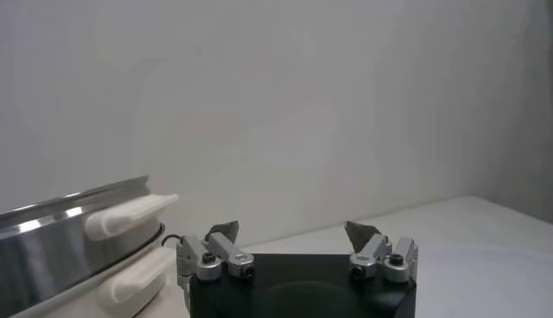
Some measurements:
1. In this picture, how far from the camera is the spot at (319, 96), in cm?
60.3 cm
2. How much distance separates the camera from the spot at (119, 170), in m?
0.673 m
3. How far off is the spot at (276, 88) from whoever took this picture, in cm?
61.2 cm
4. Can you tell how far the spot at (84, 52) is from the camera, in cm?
66.1 cm
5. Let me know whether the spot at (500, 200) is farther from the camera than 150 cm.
nope
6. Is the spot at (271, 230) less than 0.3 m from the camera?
nope
